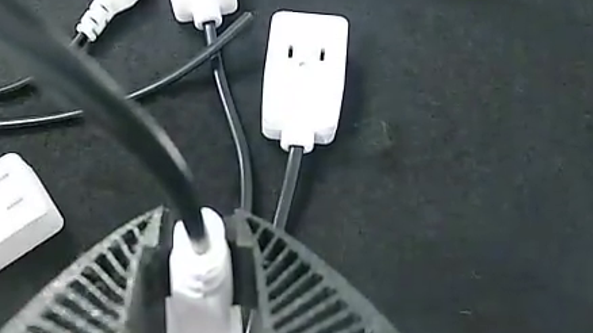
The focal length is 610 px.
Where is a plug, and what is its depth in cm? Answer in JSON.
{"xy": [198, 302], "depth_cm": 11.9}
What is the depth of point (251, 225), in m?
0.127
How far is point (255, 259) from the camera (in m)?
0.113
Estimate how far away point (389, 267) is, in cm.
20.8
